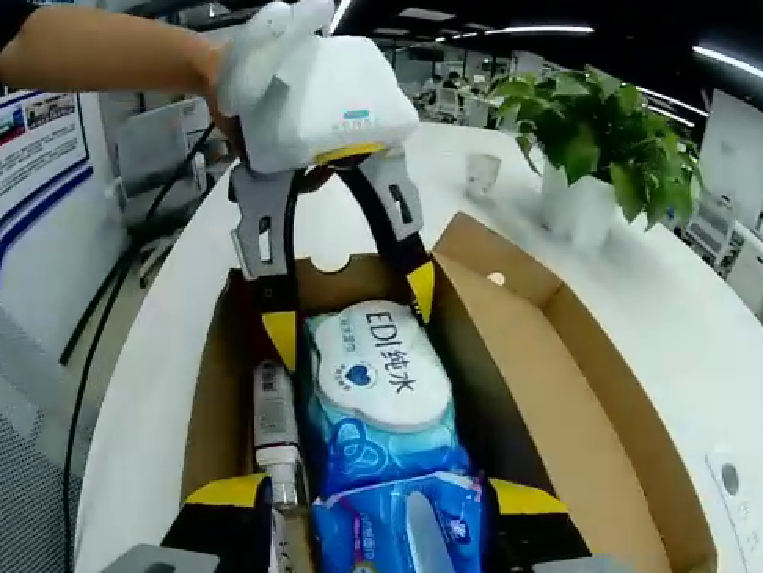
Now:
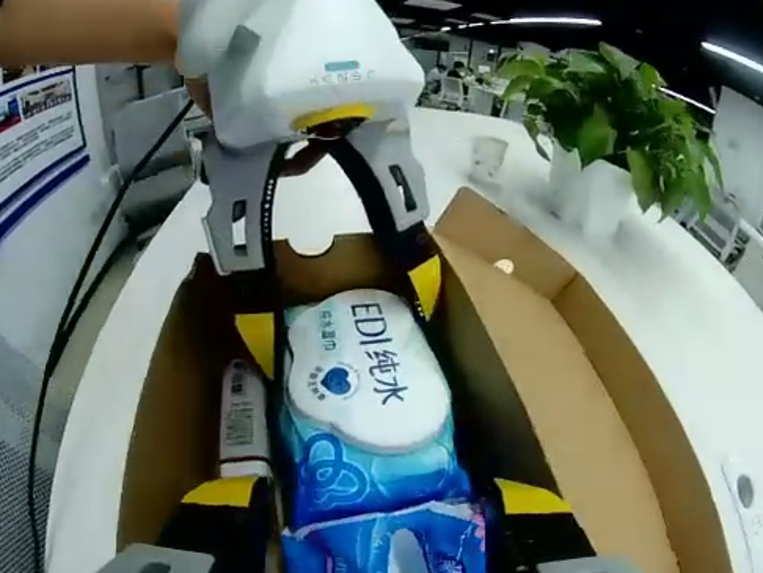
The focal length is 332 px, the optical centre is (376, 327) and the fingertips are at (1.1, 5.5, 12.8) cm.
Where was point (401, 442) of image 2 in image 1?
[412, 422]
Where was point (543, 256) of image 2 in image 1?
[531, 270]
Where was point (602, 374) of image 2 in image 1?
[586, 373]
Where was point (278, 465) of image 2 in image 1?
[307, 448]
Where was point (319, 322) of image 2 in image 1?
[340, 328]
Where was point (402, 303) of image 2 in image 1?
[408, 312]
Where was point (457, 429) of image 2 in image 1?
[458, 414]
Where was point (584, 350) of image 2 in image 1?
[570, 353]
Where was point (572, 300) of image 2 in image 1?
[559, 308]
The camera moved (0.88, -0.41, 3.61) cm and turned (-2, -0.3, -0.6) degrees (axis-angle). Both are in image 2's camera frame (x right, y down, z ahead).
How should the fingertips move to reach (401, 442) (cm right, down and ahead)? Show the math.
Same point in image 1: (412, 422)
Lens distortion: small
With the camera's turn undone = (412, 422) rotated by (2, 0.3, 0.6) degrees = (412, 410)
Parallax in y = 410 - 442 = -32 px
Pixels from centre = 410 - 327 = 83 px
Depth = (focal length * move down - pixels from centre * move ahead) / parallax = (332 * (-0.41) - 83 * 3.61) / (-32) = (-136.12 - 299.63) / (-32) = -435.75 / (-32) = 13.6 cm
Right of the camera: about 1.1 cm
Down from the camera: about 4.9 cm
From the fingertips = (right, down, depth) - fingertips = (1.1, 4.9, 13.6) - (1.1, 5.5, 12.8) = (0.0, -0.6, 0.8) cm
Is that point where the fingertips would close? maybe
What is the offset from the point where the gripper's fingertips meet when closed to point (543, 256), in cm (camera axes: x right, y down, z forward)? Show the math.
Same point in image 1: (531, 270)
Lens distortion: too large to triangulate
Depth: about 24.1 cm
Right of the camera: about 13.6 cm
Down from the camera: about -5.8 cm
From the fingertips = (right, down, depth) - fingertips = (13.6, -5.8, 24.1) - (1.1, 5.5, 12.8) = (12.5, -11.3, 11.3) cm
Is that point where the fingertips would close? no
